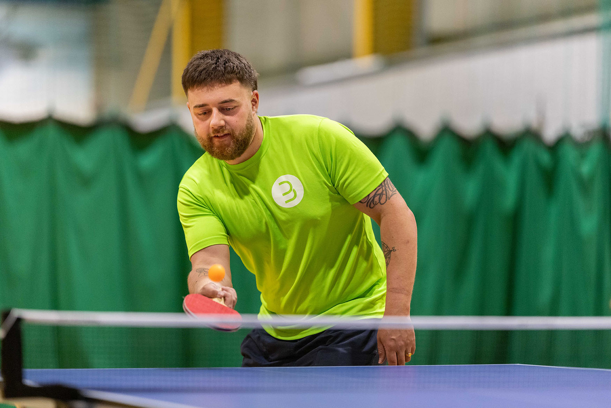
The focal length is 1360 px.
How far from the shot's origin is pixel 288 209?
17.3 feet

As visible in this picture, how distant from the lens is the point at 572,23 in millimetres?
10500

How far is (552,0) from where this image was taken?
10617 mm

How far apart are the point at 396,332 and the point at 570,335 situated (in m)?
5.66

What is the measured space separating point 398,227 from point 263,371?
2.47 feet

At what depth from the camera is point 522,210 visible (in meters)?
10.6

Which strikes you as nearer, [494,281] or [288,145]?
[288,145]

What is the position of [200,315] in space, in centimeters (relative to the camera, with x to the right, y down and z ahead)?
(-31, 34, 408)

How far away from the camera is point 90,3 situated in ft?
31.7

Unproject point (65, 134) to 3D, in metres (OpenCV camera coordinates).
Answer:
(-1.62, -0.47, 9.20)

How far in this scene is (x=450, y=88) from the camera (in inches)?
447

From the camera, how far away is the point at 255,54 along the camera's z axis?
13344 millimetres

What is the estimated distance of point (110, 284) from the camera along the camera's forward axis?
9141mm

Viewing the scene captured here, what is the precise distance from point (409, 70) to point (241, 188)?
21.1 ft

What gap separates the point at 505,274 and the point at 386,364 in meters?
4.29

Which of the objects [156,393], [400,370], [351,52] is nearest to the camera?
[156,393]

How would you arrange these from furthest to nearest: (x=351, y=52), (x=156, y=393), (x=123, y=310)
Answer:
(x=351, y=52) → (x=123, y=310) → (x=156, y=393)

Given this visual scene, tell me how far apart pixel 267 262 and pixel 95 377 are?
1.42 metres

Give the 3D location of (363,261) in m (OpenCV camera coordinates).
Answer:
(0.23, 0.23, 5.52)

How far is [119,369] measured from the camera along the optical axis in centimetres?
487

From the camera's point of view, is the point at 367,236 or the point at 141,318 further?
the point at 367,236

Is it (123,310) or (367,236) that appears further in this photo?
(123,310)

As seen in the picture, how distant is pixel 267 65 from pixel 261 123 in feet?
26.2
